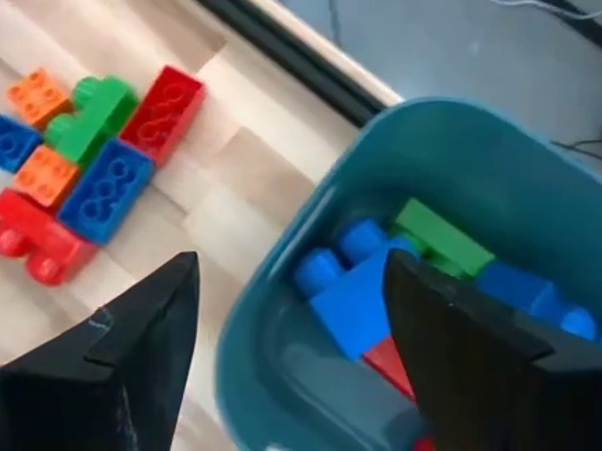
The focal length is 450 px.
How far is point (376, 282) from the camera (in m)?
0.241
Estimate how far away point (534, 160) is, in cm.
21.3
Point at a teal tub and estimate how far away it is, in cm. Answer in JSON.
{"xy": [437, 151], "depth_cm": 24.3}
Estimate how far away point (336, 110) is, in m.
0.331
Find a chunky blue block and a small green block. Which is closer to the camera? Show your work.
Chunky blue block: at (348, 304), depth ~ 23.7 cm
Small green block: at (81, 131), depth ~ 29.2 cm
Depths: 23.7 < 29.2
Closer: chunky blue block
